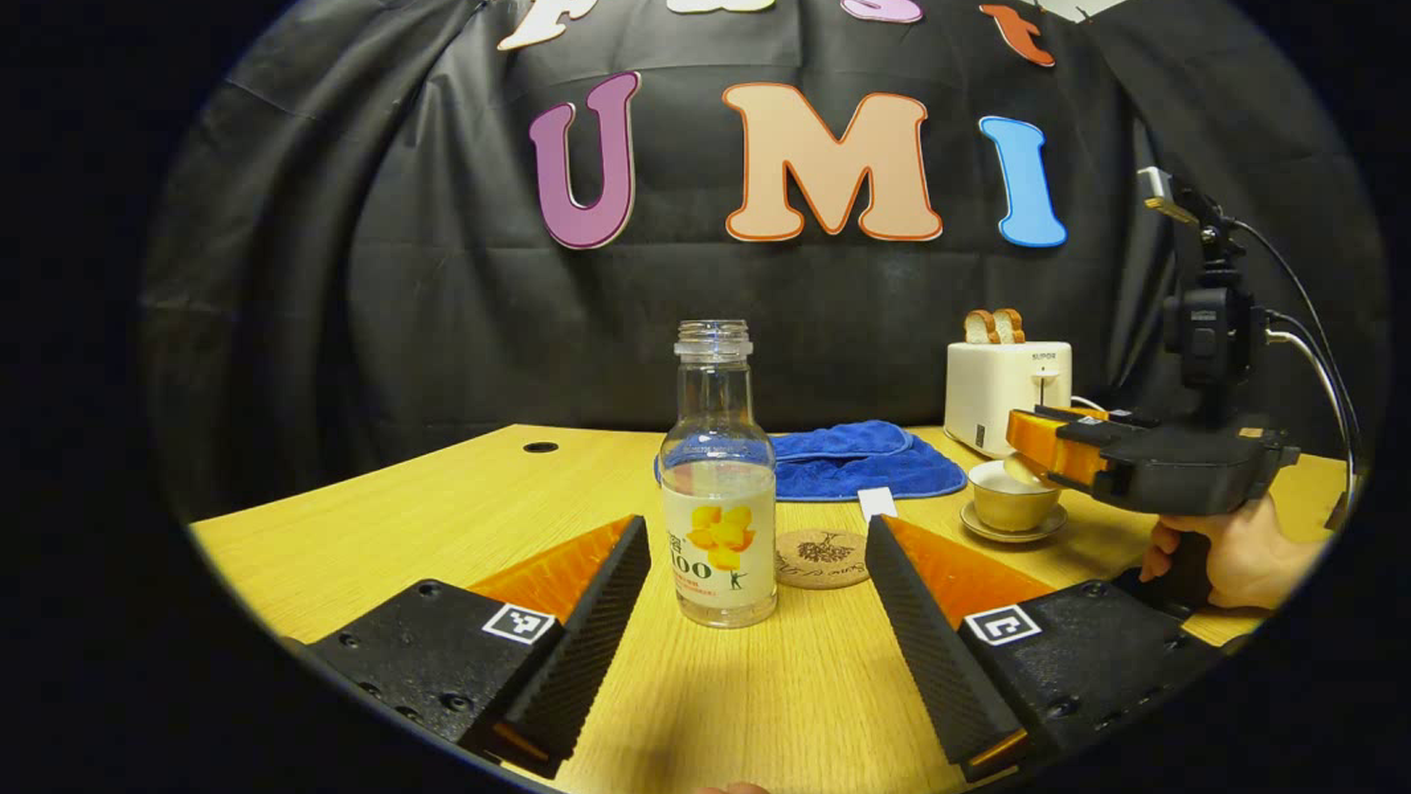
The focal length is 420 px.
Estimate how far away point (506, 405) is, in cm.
66.8
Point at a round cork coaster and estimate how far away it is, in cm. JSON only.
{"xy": [817, 559], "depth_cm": 27.2}
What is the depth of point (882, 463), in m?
0.475
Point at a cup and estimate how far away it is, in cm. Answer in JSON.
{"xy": [1017, 502], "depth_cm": 25.1}
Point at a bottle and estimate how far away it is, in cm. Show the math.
Position in the image: (716, 449)
Edges: (658, 474), (775, 473)
Size in the image = √((775 - 658)² + (474 - 473)²) = 117 px
Real size ≈ 5.7 cm
Depth = focal length × real size / size in the image = 420 × 5.7 / 117 = 20.5 cm
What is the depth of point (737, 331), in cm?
20.0
